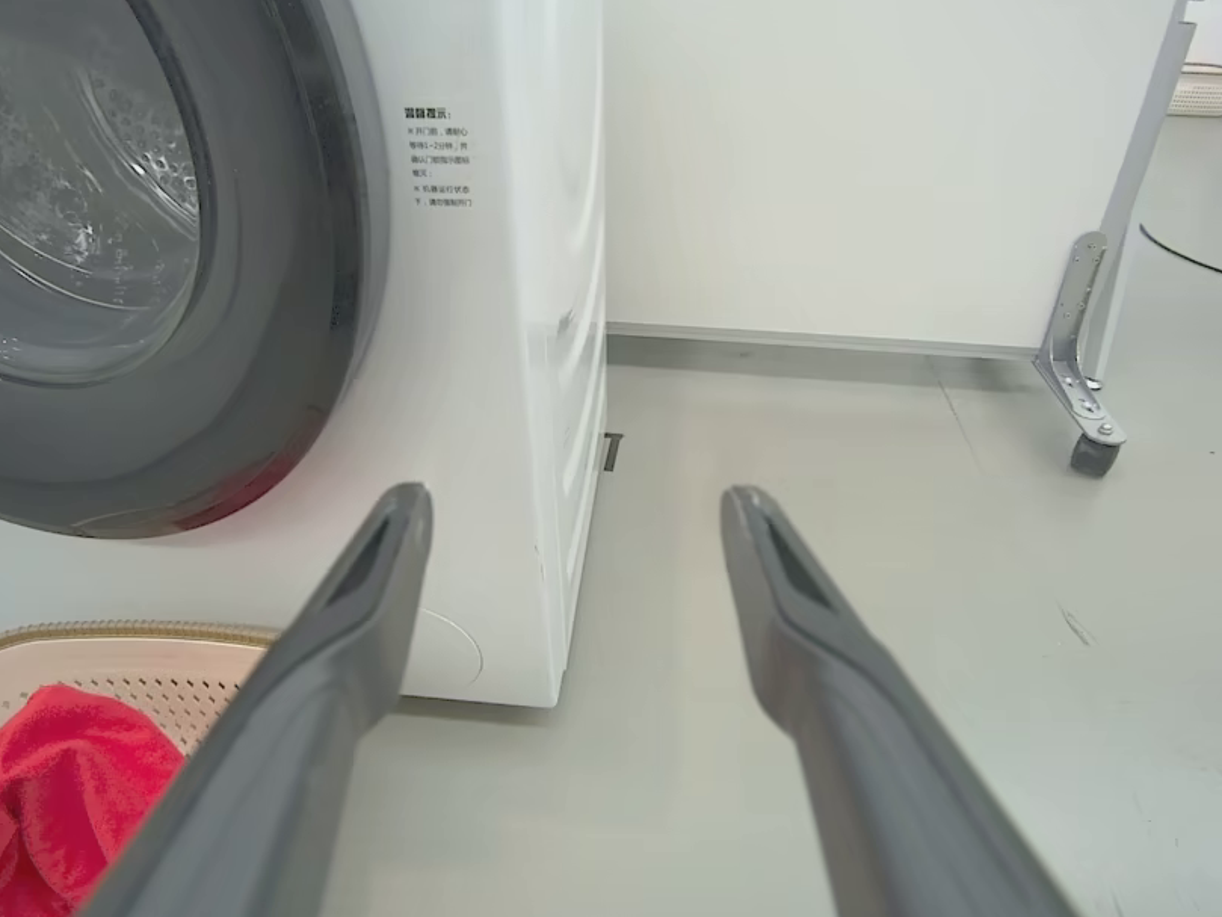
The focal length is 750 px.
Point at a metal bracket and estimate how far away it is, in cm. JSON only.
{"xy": [1061, 369], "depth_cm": 89.6}
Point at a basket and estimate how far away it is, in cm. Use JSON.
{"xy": [174, 668], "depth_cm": 51.4}
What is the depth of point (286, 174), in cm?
32.0
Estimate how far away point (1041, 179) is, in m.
0.804
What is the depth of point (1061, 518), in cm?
77.1
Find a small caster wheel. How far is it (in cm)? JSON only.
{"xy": [1094, 456], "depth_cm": 81.3}
